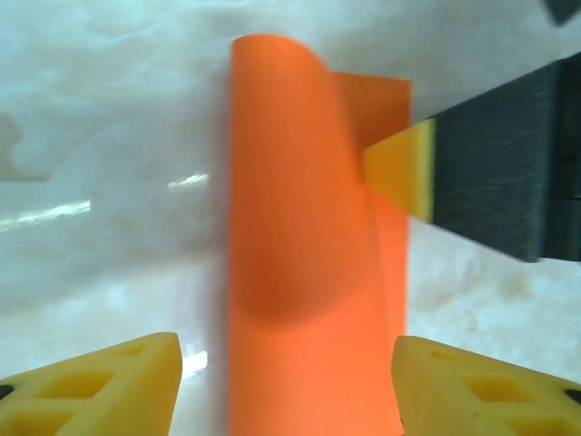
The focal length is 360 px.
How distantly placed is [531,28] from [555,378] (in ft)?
0.72

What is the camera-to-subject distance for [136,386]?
0.07 m

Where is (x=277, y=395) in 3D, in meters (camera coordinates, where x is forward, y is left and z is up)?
(0.133, 0.003, -0.065)

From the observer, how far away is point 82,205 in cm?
12.6

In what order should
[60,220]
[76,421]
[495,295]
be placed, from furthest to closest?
[495,295] > [60,220] > [76,421]

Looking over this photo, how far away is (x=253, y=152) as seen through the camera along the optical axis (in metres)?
0.13

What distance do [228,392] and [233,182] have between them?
87 mm

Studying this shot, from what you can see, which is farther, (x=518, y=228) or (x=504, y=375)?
(x=518, y=228)

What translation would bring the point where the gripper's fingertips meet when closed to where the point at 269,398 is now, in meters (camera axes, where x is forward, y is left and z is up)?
(0.039, 0.007, -0.032)

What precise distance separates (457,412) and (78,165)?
0.13m

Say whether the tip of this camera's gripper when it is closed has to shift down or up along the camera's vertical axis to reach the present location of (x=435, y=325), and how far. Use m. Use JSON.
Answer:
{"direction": "down", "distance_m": 0.024}

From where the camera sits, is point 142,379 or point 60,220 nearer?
point 142,379

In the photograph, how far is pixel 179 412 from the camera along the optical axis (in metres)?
0.15

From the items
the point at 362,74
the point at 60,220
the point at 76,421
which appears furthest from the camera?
the point at 362,74

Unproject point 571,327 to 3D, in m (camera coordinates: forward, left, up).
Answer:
(0.253, -0.206, -0.076)

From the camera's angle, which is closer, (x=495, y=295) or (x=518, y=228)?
(x=518, y=228)

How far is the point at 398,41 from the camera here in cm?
17.1

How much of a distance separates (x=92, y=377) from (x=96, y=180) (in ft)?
0.26

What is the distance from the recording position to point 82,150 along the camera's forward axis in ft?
0.41

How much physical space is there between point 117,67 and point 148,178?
0.04m

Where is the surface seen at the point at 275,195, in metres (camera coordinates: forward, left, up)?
(0.126, 0.003, 0.009)

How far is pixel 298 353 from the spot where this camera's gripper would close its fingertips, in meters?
0.04

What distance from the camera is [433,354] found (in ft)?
0.26

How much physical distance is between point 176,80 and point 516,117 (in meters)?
0.11

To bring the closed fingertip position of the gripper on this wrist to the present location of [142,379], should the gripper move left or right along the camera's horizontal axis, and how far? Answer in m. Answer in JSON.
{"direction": "left", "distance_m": 0.029}

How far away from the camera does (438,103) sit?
0.607 ft

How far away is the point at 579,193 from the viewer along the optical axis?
0.10 m
